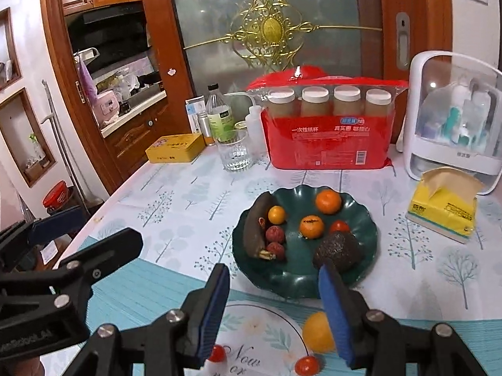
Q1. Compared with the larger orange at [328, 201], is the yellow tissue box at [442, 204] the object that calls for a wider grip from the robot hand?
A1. Yes.

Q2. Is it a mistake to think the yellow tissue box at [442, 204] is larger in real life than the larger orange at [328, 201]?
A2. No.

